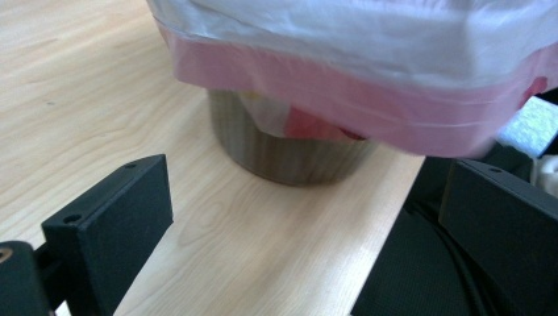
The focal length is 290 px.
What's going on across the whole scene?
A camera looks past two black gripper fingers toward a light wood-grain surface with a round, shiny container on it. A pink and white item that looks soft or wrapped covers the top of the view, hiding part of the container. On the right, beyond the edge of the surface, there is a dark area with some pale objects.
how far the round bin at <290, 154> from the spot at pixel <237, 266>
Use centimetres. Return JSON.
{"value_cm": 9.0}
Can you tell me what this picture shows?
It shows a close view of a round, metallic-looking container on a light wooden surface, with something pink and white above it and two black gripper fingers near the lower edges.
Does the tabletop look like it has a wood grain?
Yes, the tabletop has a light wood-grain look.
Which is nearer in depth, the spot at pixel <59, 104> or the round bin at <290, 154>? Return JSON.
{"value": "round bin at <290, 154>"}
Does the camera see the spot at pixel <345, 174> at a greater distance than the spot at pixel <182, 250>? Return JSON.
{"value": true}
